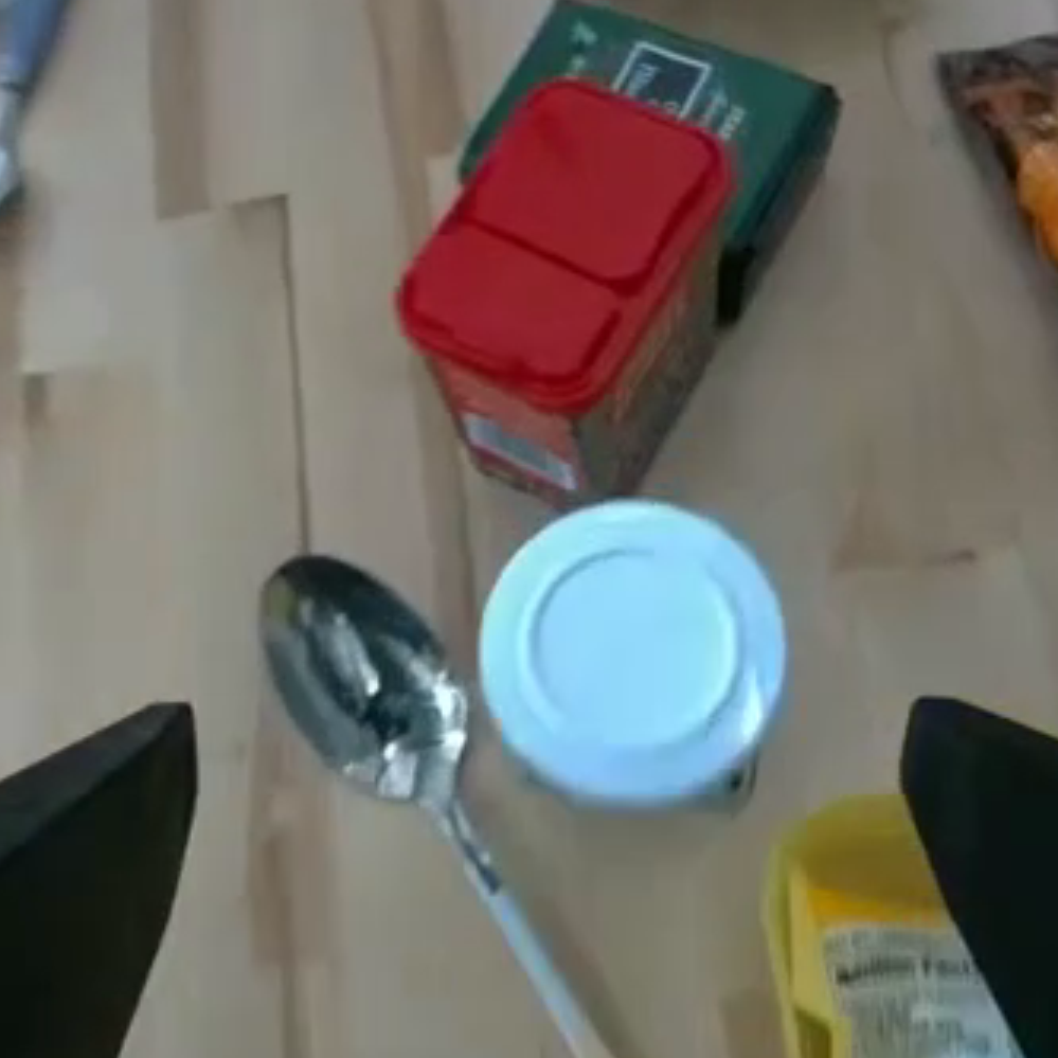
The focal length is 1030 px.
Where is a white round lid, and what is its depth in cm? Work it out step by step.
Location: (630, 627)
Opposite edges: (481, 652), (786, 652)
Apparent size = 786 - 481 = 305 px
True size: about 4.4 cm
Depth = focal length * true size / apparent size = 1030 * 4.4 / 305 = 14.9 cm
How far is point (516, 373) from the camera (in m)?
0.194
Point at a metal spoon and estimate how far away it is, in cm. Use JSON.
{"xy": [357, 652], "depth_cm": 24.2}
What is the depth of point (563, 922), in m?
0.242
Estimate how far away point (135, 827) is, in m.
0.090
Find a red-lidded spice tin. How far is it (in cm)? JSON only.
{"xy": [554, 303], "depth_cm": 19.5}
